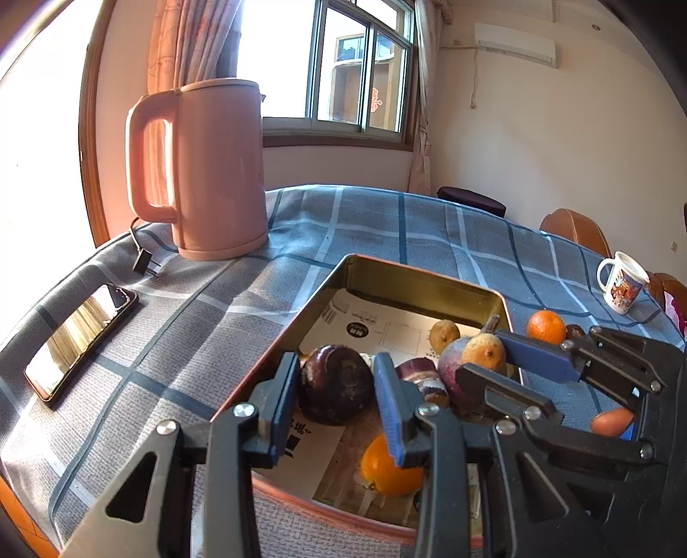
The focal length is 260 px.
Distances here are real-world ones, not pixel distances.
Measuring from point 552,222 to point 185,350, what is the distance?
79.37 inches

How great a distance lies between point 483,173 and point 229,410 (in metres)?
2.649

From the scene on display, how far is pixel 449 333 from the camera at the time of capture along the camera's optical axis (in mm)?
188

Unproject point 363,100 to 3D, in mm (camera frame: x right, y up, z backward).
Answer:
(187, 1334, -1449)

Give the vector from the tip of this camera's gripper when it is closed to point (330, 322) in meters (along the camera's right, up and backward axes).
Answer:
(-0.004, 0.011, -0.088)

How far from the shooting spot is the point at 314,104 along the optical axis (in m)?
1.158

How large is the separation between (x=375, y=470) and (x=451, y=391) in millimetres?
68

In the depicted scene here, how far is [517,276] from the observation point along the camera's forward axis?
1.076 feet

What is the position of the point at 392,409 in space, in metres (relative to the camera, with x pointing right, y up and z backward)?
(0.019, -0.038, -0.080)

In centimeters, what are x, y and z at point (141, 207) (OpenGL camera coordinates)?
(-22.7, 10.0, -23.3)

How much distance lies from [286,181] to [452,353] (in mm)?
1264

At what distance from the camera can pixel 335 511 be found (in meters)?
0.070

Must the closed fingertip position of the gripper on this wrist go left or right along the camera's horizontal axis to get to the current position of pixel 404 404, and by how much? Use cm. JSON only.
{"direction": "right", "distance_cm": 2.3}

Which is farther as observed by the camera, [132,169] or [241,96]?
[241,96]

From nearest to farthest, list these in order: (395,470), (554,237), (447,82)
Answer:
(395,470)
(554,237)
(447,82)

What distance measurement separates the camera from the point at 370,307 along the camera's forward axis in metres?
0.244

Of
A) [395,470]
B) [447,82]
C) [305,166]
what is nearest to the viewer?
[395,470]

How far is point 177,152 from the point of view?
0.231 meters

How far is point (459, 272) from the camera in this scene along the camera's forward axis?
1.028 feet

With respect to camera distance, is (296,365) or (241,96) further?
(241,96)

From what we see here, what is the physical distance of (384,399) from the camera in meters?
0.090

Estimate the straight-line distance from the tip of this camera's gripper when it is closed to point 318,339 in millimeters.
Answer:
70

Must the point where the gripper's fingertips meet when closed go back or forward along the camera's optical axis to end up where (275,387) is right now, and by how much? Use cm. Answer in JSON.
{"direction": "back", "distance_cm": 3.9}

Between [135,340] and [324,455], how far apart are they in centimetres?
18.1

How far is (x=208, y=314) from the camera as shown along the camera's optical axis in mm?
213

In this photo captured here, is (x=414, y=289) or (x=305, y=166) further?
(x=305, y=166)

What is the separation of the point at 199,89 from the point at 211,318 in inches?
9.77
